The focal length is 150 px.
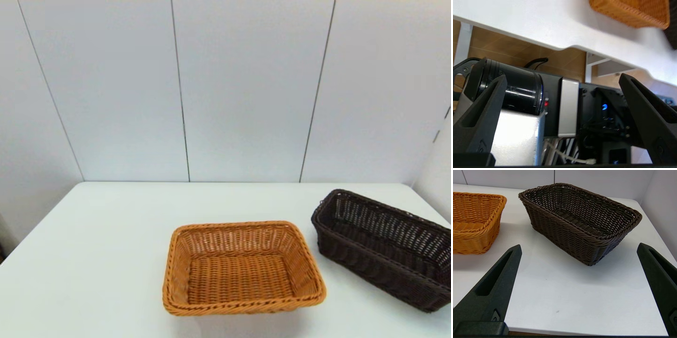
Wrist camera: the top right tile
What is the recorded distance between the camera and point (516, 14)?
0.32 m

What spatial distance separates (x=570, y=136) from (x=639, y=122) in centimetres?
30.1

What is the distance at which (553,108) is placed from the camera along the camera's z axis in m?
0.36

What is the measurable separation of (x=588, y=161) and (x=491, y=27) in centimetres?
38.7

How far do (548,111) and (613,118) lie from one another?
0.19 m

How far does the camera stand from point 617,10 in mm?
400

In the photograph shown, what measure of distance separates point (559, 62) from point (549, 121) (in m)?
0.88

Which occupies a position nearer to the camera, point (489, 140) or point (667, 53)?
point (489, 140)

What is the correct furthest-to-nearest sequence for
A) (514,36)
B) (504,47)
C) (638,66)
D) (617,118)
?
(504,47)
(638,66)
(617,118)
(514,36)

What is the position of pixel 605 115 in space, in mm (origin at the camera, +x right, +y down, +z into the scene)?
(114, 91, 437)

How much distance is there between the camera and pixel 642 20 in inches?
17.97

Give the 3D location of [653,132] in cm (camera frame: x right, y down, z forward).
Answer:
(4.9, 2.7, 8.6)

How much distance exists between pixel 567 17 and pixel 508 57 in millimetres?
695

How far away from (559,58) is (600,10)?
781mm

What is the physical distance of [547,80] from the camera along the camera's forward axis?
359 mm

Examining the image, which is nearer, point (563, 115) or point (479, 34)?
point (563, 115)

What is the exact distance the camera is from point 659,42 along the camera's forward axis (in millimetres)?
649

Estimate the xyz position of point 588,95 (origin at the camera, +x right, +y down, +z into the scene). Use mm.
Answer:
(66, 33, 436)

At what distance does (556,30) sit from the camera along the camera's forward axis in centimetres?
37.4

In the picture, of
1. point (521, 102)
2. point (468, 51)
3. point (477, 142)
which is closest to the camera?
point (477, 142)

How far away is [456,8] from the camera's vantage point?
258 mm

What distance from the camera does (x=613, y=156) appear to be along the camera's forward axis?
15.97 inches

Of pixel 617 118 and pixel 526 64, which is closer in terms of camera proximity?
pixel 617 118
